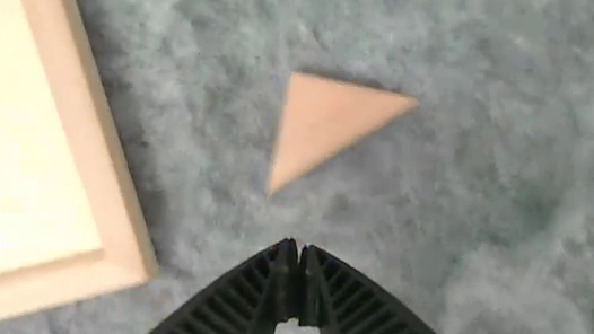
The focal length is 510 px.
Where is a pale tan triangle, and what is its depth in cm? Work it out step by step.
Position in the image: (326, 122)
Edge pixels: (296, 71), (343, 148)
Size in pixels = sqrt((343 - 296)^2 + (148 - 71)^2) = 90 px
Real size: about 2.5 cm
Distance = focal length * real size / size in pixels = 510 * 2.5 / 90 = 14.2 cm
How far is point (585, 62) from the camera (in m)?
0.145
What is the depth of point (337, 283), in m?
0.116
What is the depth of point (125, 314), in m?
0.154
